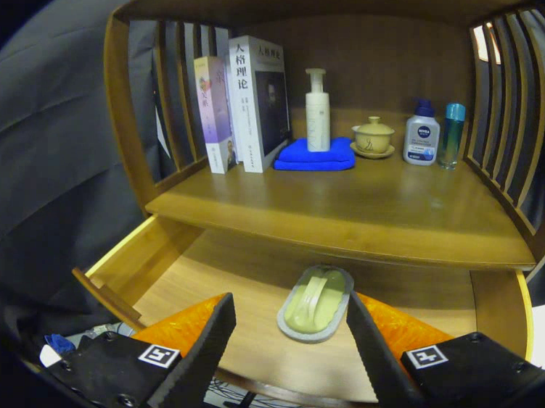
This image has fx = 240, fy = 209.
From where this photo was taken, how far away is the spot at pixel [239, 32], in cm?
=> 41.6 cm
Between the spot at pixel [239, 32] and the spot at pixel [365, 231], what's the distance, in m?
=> 0.562 m
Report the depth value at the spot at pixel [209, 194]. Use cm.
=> 33.7 cm
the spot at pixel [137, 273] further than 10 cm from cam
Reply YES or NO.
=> YES
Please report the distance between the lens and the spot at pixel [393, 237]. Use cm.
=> 21.2 cm
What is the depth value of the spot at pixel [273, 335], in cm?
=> 23.9 cm
